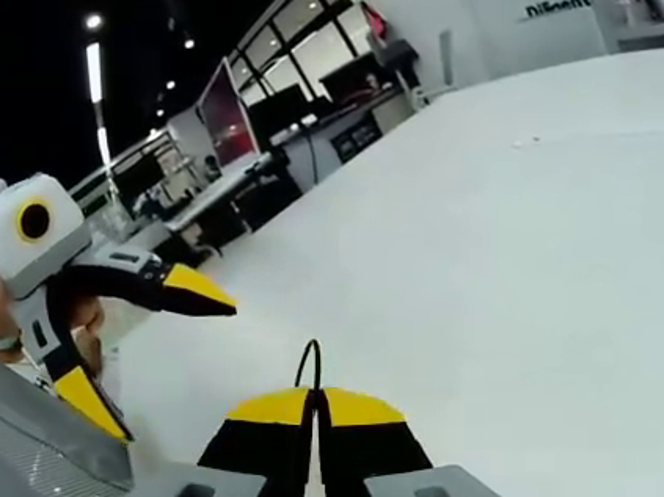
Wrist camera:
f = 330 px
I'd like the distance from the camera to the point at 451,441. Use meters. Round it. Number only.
0.14
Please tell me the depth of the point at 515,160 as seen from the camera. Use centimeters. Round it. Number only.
37
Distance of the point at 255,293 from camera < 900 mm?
yes
